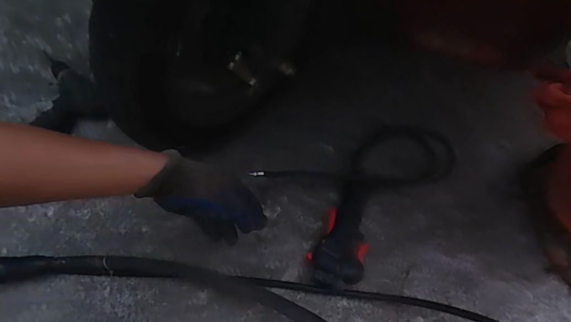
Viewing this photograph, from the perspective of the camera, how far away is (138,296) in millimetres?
609

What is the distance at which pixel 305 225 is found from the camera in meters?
0.65

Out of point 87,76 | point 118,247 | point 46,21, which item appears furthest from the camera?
point 46,21

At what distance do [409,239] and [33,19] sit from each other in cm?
117.9

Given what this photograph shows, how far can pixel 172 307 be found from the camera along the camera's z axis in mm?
597

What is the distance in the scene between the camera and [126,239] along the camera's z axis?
0.66 meters

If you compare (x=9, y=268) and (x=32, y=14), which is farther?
(x=32, y=14)

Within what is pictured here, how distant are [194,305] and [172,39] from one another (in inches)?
16.87

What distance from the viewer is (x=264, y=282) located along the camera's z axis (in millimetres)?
602

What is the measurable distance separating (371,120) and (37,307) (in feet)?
2.19

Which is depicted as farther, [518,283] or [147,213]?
[147,213]

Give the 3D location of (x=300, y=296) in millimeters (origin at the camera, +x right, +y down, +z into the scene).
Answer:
(24, 222, 593)

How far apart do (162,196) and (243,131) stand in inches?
15.89

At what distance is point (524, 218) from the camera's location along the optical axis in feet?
2.00

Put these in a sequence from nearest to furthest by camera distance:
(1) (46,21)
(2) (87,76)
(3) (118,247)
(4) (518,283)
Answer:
(4) (518,283) < (3) (118,247) < (2) (87,76) < (1) (46,21)

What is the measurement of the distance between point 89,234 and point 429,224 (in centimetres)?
62.0

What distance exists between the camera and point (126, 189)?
0.38 m

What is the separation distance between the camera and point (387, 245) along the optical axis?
620mm

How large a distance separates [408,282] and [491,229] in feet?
0.56

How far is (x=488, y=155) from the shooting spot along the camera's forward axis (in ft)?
2.20

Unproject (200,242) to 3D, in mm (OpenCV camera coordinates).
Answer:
(-155, 147, 656)

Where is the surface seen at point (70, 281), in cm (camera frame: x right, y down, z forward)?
(-37.3, 20.9, 62.6)
